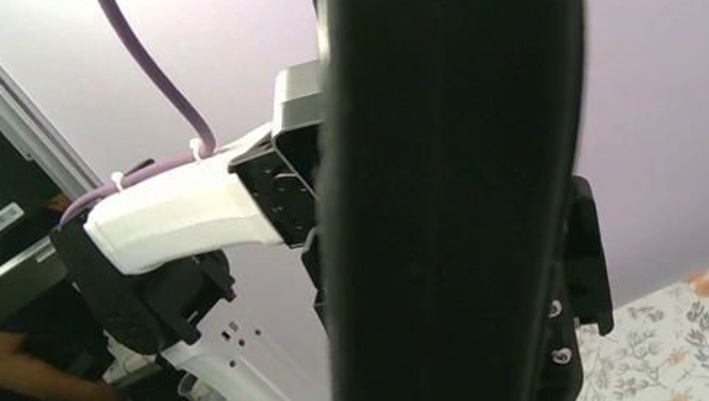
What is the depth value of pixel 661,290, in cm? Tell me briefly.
Approximately 71.9 centimeters.
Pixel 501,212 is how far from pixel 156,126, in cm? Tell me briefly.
79.7 centimeters
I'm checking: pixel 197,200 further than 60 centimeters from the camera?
no
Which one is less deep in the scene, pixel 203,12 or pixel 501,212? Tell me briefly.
Looks like pixel 501,212.
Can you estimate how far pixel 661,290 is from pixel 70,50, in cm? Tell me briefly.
Best guess: 75.8 centimeters.
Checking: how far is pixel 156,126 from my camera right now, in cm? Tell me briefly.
Pixel 156,126 sits about 79.9 centimeters away.
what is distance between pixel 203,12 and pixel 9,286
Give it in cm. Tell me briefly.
Around 59.3 centimeters.
